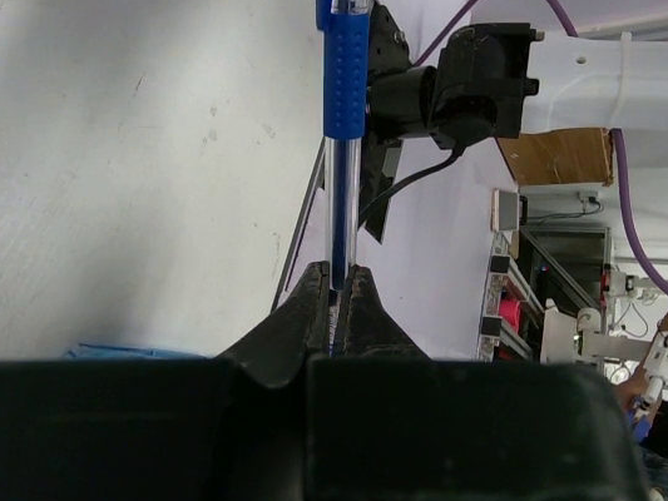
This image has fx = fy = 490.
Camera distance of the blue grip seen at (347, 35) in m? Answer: 0.108 metres
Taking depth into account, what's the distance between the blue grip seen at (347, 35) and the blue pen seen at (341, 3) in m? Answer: 0.007 metres
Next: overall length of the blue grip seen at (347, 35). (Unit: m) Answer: 0.028 metres
